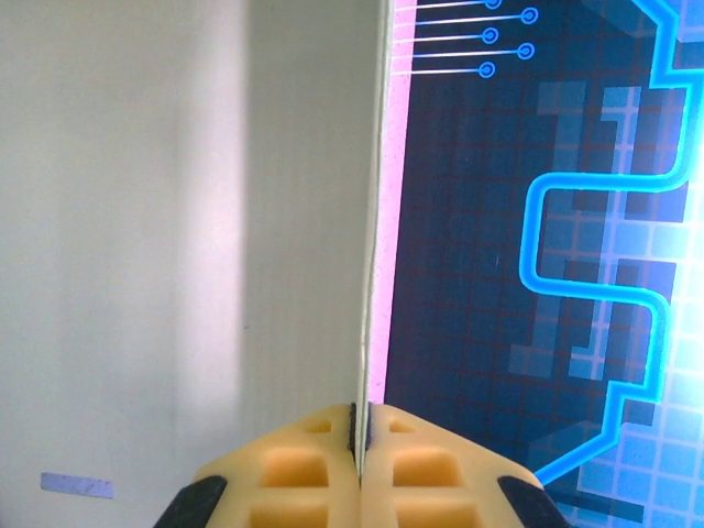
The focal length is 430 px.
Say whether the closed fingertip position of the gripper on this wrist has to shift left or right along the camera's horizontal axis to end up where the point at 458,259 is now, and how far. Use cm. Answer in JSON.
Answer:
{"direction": "right", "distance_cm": 12.0}

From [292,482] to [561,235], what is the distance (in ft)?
1.52

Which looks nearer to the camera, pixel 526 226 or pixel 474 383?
pixel 526 226

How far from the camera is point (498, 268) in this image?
19.23 inches

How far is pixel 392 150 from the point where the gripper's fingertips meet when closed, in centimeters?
41.5

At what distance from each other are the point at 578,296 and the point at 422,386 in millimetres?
205

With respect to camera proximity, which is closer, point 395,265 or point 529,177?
point 529,177

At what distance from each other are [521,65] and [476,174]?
124 mm

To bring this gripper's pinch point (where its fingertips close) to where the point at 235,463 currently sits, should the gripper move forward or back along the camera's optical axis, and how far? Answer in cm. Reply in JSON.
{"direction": "back", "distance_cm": 2.7}

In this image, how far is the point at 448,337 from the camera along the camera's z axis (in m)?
0.51

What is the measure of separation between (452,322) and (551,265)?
0.13 m

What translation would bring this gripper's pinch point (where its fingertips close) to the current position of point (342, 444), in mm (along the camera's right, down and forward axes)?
(-3, -5, -21)

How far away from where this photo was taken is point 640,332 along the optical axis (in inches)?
17.64

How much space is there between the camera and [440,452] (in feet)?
0.23

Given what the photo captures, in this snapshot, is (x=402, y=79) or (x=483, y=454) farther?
(x=402, y=79)

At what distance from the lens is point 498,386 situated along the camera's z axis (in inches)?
19.61

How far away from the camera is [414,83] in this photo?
502mm

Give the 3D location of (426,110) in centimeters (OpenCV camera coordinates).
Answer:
(8.4, -18.4, 50.0)

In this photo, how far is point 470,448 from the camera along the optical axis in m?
0.07

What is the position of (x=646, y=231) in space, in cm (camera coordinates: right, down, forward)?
(30.2, -3.8, 44.0)

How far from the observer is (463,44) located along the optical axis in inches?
18.97

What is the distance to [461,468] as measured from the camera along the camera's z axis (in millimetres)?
66

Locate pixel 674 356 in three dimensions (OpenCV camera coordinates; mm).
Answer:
(332, 91, 440)

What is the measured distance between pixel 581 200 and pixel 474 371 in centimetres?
22.3

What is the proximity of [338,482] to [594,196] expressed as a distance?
0.48 m
